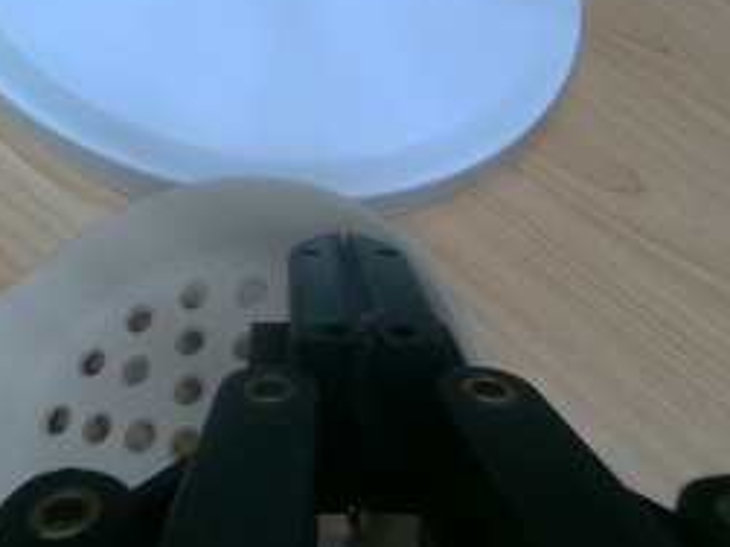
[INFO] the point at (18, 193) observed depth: 14.5 centimetres
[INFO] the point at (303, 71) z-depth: 17.4 centimetres
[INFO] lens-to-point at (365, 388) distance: 8.2 centimetres
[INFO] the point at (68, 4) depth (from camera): 16.1 centimetres
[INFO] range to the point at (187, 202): 14.0 centimetres
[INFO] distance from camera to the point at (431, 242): 17.3 centimetres
